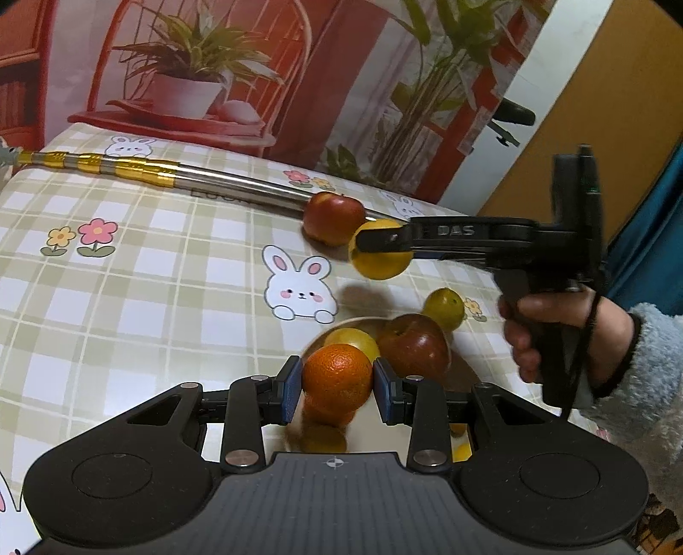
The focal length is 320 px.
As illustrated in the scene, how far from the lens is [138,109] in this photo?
47.0 cm

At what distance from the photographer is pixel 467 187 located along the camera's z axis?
1175 millimetres

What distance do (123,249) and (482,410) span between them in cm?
29.1

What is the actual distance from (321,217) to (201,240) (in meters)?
0.12

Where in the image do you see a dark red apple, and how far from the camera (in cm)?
(412,348), 22.4 cm

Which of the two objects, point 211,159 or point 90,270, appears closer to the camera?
point 90,270

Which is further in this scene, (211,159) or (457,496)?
(211,159)

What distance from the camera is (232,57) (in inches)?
18.14

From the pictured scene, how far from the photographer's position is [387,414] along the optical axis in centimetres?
10.4

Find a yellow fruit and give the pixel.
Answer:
(349, 339)

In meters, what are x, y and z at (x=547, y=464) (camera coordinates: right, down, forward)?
(0.045, 0.038, 0.049)

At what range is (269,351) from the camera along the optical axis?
0.24 metres

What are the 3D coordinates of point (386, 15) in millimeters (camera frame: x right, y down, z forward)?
(101, -543, 457)

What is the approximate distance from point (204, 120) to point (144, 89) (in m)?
0.15

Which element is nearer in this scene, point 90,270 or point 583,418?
point 90,270

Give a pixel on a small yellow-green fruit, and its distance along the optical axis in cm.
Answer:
(443, 302), 31.8 cm

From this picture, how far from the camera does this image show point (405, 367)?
0.22m

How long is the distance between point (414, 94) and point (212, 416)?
2.446 ft

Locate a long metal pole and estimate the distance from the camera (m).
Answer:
(171, 179), 0.313 m

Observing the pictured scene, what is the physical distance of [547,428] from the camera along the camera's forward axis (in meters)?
0.06

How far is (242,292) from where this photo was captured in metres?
0.27
